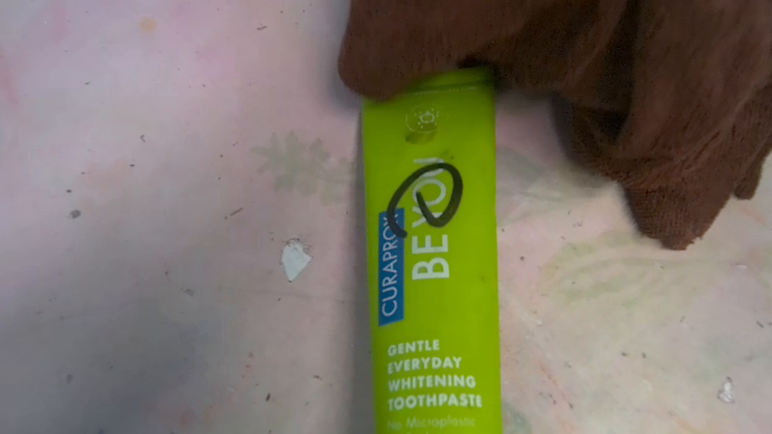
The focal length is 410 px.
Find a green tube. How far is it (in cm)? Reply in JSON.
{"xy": [431, 131], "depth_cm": 10.9}
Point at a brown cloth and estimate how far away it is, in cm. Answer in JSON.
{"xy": [628, 10], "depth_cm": 8.7}
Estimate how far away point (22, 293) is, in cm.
12.6
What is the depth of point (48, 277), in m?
0.128
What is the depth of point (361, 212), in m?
0.136
